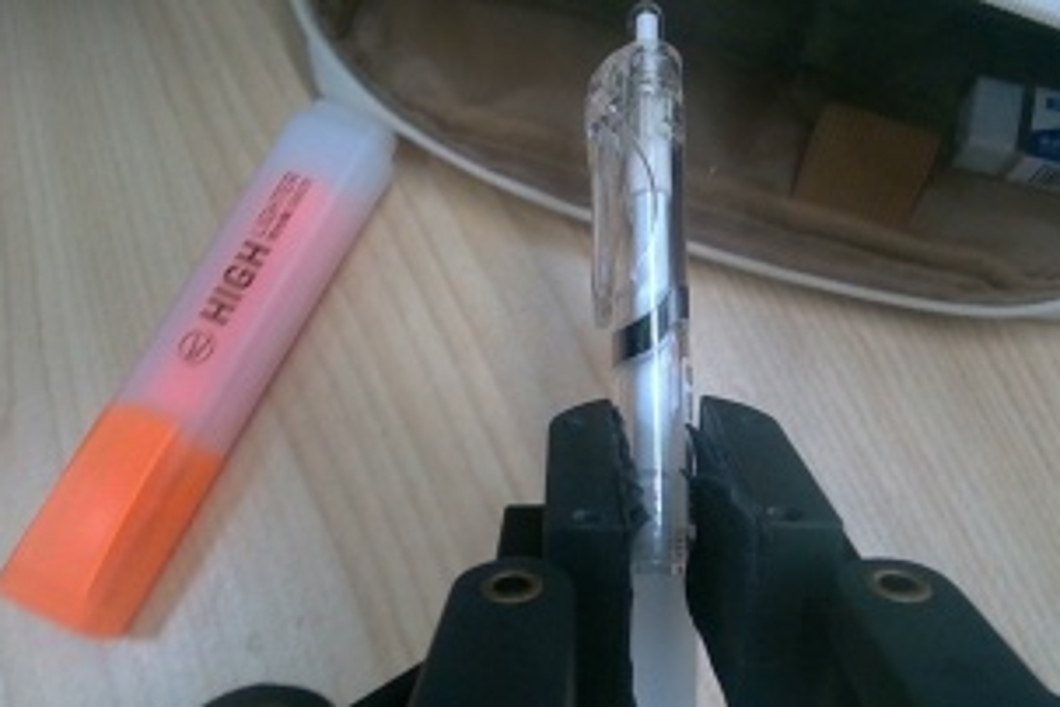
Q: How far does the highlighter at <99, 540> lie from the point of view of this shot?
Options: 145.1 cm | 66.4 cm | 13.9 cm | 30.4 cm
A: 13.9 cm
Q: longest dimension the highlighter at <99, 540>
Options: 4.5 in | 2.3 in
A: 4.5 in
